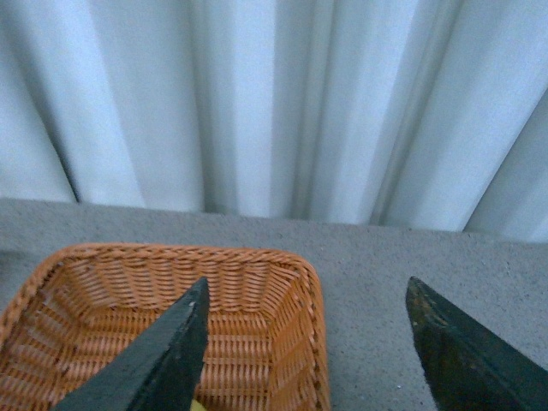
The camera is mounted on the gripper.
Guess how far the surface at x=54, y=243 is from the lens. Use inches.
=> Approx. 16 inches
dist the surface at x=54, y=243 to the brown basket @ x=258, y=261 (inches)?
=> Approx. 10 inches
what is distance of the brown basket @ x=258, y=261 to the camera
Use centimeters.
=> Approx. 31 centimeters
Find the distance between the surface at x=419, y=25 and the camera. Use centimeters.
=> Approx. 30 centimeters
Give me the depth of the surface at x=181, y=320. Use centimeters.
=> Approx. 8 centimeters
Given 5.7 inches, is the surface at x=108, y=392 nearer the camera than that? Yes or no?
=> Yes
